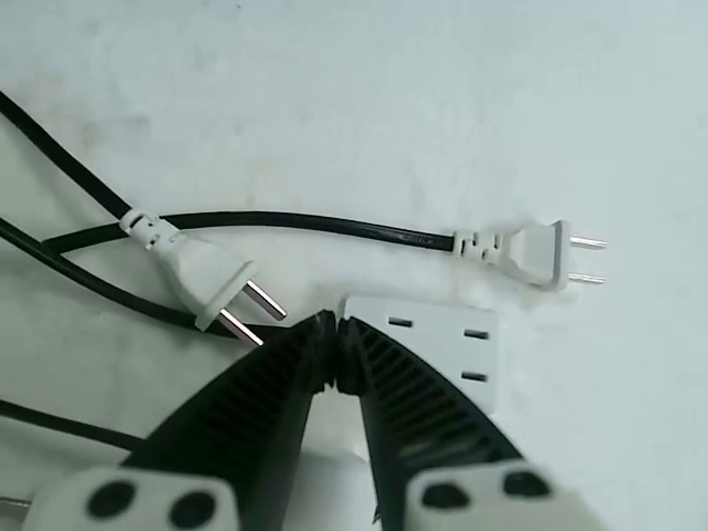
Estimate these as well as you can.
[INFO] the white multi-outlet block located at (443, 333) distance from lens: 15cm
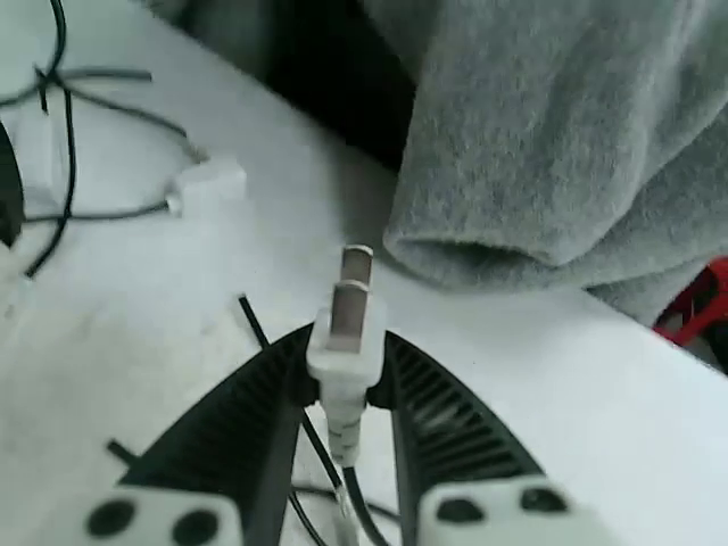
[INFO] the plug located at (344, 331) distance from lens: 12cm
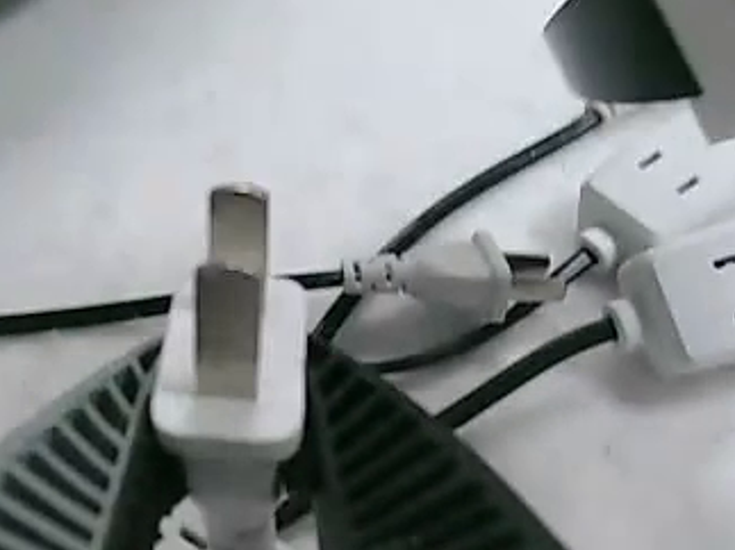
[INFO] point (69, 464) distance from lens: 10cm
